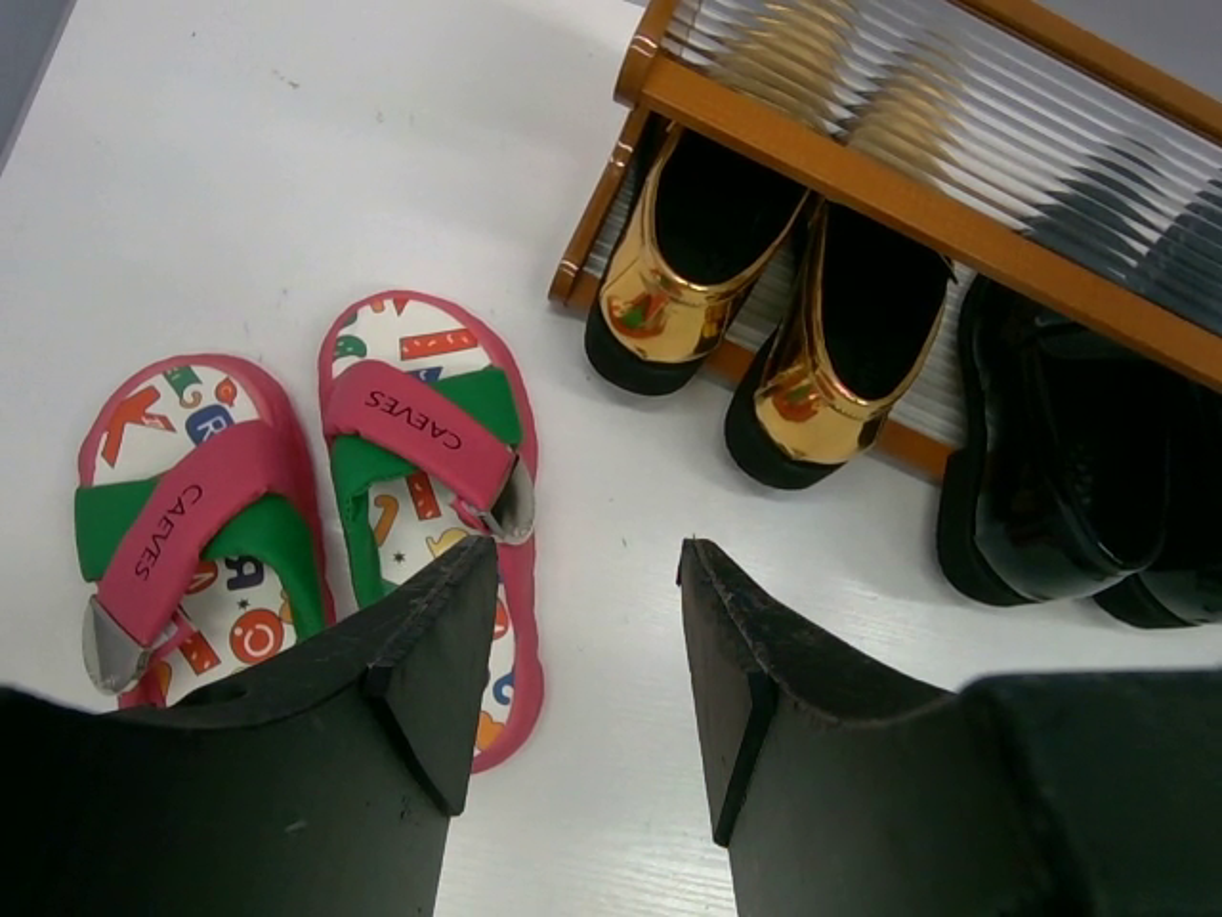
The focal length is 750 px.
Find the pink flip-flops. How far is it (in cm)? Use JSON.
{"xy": [409, 440], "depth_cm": 33.4}
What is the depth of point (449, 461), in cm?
33.9
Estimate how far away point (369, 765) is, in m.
0.076
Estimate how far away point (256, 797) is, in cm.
5.6
